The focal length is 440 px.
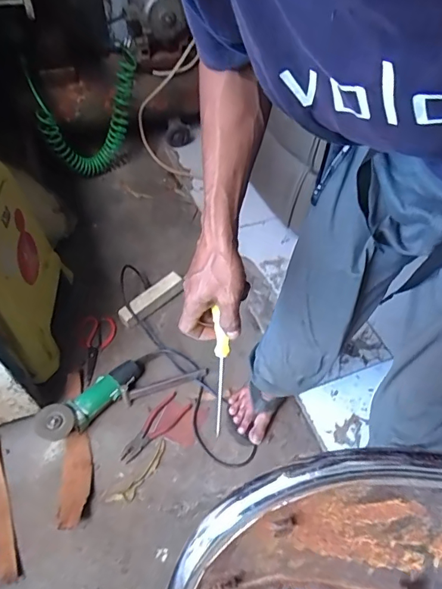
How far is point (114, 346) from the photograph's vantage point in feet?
3.813

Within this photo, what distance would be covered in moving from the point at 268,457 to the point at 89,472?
0.396m

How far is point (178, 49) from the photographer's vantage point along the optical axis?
1495 mm

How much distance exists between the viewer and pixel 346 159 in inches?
22.15

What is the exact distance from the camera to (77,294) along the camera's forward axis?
1257 millimetres

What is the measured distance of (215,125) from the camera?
18.23 inches

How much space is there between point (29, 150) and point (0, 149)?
9.3cm

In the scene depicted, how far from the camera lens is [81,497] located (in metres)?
0.914

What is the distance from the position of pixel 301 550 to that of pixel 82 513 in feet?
2.292

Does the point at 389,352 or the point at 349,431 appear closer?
the point at 349,431

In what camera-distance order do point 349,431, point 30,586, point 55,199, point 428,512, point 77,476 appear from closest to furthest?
point 428,512 → point 30,586 → point 77,476 → point 349,431 → point 55,199

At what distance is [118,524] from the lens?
0.904 meters

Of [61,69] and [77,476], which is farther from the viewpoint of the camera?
[61,69]

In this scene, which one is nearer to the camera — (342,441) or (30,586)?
(30,586)

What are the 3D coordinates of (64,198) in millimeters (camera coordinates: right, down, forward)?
(-512, -315, 1445)

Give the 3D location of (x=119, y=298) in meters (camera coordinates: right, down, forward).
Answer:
(-0.279, 0.011, 1.211)

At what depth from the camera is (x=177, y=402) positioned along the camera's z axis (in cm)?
107.4

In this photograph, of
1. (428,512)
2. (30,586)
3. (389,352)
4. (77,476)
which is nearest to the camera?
(428,512)

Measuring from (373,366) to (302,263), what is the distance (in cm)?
63.7

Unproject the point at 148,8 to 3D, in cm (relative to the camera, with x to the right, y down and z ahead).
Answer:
(-22.1, -86.8, 133.7)

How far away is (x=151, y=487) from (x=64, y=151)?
3.676 feet

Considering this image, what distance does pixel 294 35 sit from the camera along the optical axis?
0.279m

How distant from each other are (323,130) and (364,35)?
0.340 ft
